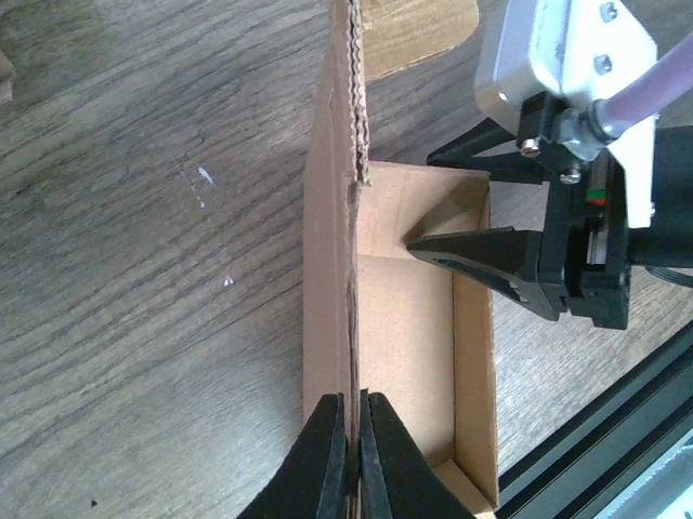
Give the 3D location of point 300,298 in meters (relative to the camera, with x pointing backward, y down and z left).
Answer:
(-0.255, 0.021, 0.030)

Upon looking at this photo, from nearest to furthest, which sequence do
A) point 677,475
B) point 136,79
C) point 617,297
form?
point 617,297
point 136,79
point 677,475

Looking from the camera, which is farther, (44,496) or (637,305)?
(637,305)

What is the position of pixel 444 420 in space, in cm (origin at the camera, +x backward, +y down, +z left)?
(-25.8, 9.6, -5.7)

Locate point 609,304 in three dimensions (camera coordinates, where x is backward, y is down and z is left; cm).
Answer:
(-16.0, 1.6, -9.8)

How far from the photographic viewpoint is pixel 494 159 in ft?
0.77

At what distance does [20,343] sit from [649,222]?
0.973ft

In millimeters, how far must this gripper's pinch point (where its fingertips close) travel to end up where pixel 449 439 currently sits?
189

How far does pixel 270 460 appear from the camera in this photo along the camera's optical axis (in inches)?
9.73

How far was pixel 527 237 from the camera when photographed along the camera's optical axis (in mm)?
166

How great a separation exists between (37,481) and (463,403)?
0.24m

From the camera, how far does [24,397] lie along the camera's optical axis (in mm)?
223

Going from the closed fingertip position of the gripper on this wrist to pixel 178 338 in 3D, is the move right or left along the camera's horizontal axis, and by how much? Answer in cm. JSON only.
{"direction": "left", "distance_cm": 9.9}

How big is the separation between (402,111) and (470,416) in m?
0.19

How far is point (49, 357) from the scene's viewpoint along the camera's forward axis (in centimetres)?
22.6

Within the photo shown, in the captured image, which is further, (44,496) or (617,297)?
(44,496)

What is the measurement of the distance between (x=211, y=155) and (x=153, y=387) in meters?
0.14

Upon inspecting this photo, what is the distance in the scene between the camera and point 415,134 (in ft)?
0.90

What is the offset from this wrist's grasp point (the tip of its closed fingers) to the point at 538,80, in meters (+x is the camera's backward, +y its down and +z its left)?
(-0.022, -0.085, -0.052)

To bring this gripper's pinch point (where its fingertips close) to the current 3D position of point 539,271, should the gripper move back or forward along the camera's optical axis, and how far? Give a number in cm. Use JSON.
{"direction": "forward", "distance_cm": 6.4}

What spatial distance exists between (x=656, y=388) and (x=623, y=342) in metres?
0.04

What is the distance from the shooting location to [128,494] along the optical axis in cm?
23.1

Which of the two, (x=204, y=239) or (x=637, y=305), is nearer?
(x=204, y=239)

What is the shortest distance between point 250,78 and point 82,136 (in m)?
0.10

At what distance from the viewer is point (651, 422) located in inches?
11.81

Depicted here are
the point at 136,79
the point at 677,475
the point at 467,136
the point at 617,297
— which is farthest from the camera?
the point at 677,475

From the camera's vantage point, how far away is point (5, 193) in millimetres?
225
